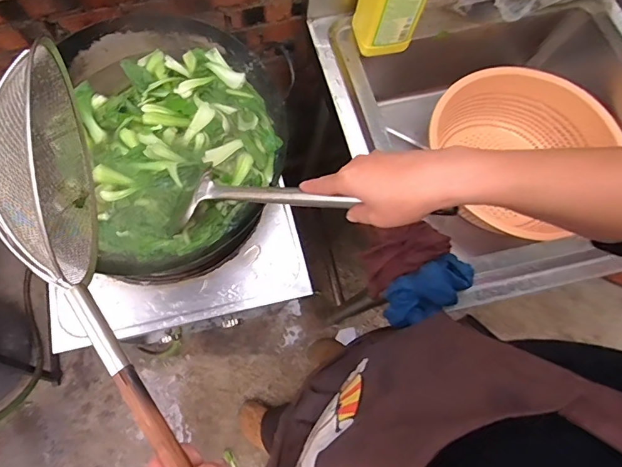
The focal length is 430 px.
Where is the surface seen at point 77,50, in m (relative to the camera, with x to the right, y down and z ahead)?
(-0.398, -0.311, 0.657)

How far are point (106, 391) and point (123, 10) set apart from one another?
1.094 meters

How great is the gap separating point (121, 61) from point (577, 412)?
762mm

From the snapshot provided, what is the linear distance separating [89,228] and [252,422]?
0.926 metres

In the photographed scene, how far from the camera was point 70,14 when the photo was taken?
665mm

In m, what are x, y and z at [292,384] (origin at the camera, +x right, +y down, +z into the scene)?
(-0.070, 0.456, 1.387)

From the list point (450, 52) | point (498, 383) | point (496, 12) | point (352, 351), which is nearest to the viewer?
point (498, 383)

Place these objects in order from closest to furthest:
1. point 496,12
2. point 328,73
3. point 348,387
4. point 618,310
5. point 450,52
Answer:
1. point 348,387
2. point 328,73
3. point 496,12
4. point 450,52
5. point 618,310

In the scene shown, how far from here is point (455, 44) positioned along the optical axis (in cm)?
86.4

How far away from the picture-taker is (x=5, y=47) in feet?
2.245

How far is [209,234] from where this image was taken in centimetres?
63.2

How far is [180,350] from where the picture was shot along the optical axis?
1.346m

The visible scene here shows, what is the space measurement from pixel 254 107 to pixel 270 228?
0.219 m

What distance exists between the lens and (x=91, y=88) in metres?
0.684

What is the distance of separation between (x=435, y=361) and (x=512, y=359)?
0.049m

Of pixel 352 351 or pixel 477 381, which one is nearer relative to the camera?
pixel 477 381

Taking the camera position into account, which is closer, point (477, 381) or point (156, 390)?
point (477, 381)

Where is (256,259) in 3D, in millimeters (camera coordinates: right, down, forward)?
(-103, 44, 771)

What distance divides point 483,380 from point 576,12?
2.927 ft

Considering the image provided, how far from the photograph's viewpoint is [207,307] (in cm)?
72.9

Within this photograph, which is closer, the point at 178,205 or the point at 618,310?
the point at 178,205

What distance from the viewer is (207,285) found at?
74.5 cm

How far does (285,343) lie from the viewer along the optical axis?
1.413m
